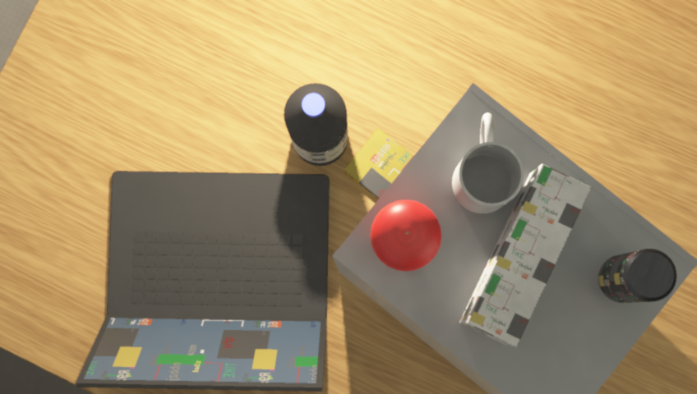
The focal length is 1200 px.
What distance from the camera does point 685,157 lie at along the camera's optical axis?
1890 millimetres

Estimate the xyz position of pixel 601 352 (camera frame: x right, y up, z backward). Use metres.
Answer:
(0.277, -0.171, -1.315)

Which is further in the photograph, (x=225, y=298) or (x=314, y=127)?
(x=225, y=298)

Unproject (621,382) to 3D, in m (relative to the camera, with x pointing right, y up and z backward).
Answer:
(0.423, -0.287, -1.856)

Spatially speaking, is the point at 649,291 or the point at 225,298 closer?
the point at 649,291

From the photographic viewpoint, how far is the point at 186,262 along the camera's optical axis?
186.6 centimetres

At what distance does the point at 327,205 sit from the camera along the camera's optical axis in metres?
1.874

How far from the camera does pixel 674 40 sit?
1.908 meters

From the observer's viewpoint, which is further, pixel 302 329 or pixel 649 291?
pixel 302 329

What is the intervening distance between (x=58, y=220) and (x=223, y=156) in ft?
0.913

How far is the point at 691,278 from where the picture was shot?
6.139ft

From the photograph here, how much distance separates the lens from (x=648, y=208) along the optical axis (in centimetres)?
188.2

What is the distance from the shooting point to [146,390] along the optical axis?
1.860 m

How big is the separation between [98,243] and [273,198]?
0.284 metres

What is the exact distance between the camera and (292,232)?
187.0 cm

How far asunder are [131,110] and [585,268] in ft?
2.839

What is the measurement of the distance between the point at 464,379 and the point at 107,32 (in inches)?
31.05

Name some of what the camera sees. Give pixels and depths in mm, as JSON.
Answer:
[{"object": "can", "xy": [638, 277], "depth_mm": 1189}, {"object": "mug", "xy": [487, 173], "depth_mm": 1331}]
